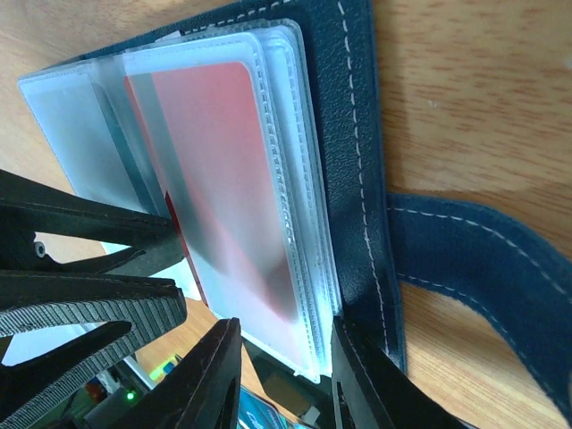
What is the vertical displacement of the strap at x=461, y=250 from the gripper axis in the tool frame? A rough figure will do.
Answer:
37 millimetres up
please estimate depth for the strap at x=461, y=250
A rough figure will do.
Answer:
around 65 millimetres
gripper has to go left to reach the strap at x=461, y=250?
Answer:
no
